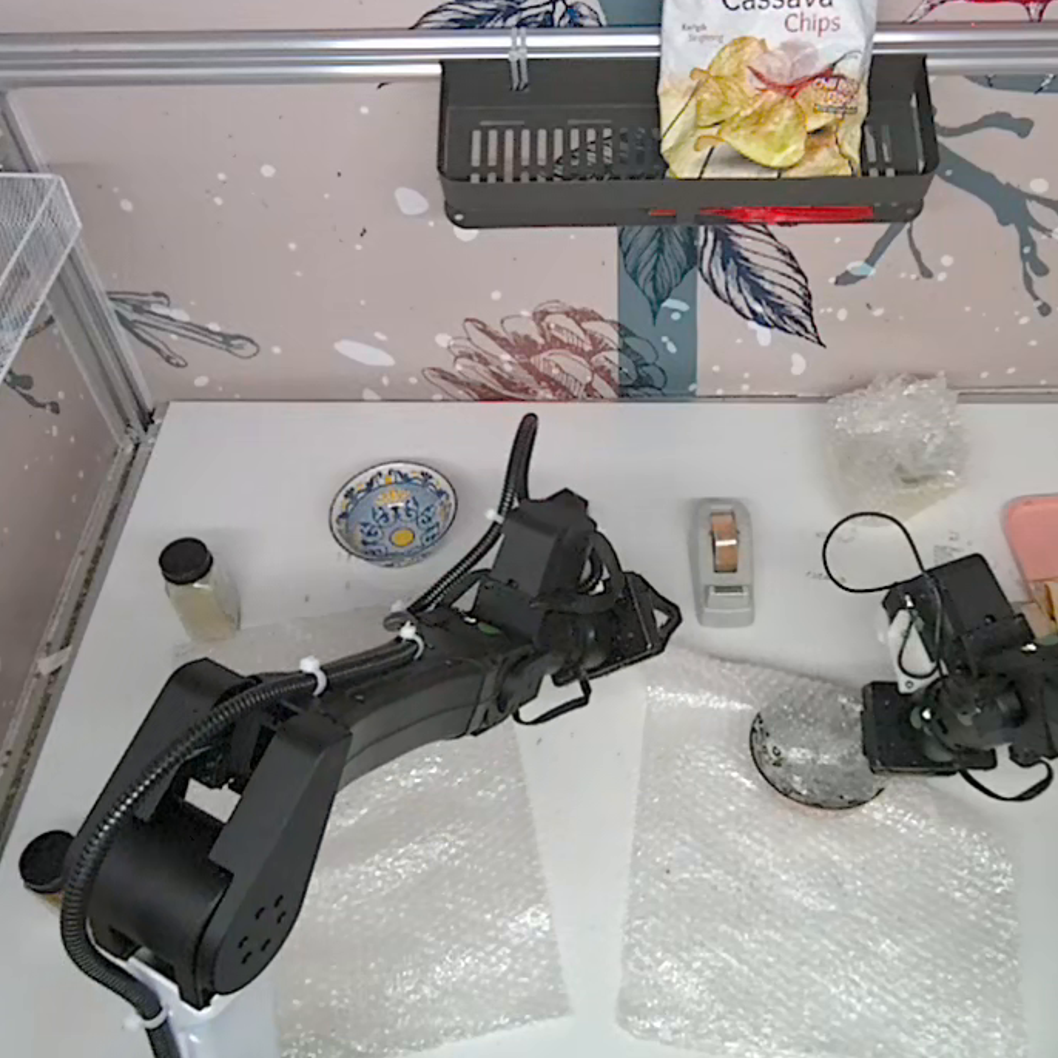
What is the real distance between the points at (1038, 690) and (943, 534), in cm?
46.1
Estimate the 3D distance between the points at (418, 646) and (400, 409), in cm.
64.7
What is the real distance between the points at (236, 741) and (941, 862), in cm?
59.1
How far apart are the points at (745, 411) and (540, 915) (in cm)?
61.4
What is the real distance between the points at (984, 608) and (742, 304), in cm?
53.4
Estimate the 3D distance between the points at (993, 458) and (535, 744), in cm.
59.2
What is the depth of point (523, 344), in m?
1.224
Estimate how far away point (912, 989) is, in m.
0.837
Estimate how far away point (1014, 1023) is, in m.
0.821
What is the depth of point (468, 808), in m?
0.924
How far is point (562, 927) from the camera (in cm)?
87.0
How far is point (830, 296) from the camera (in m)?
1.183
